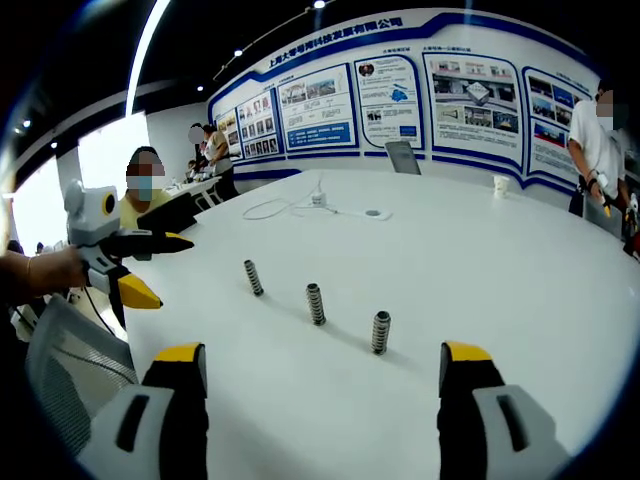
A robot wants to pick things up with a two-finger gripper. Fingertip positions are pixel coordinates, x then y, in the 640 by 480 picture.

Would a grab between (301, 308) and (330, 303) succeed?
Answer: Yes

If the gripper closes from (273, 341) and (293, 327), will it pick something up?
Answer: No

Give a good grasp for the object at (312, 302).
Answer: [[292, 311], [339, 300]]

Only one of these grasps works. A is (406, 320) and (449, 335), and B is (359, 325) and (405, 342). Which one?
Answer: B

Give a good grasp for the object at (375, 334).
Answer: [[366, 340], [393, 332]]

